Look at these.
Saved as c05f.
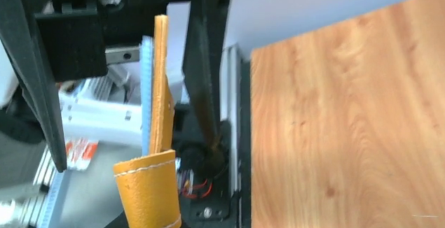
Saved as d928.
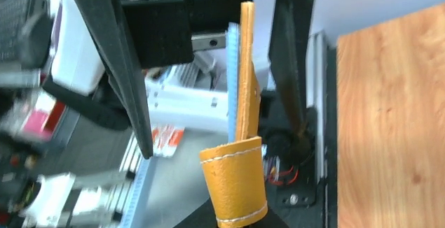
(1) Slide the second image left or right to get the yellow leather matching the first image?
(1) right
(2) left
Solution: 2
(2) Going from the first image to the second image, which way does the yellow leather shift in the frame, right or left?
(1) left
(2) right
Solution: 2
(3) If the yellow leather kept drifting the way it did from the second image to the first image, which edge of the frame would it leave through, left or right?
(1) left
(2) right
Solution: 1
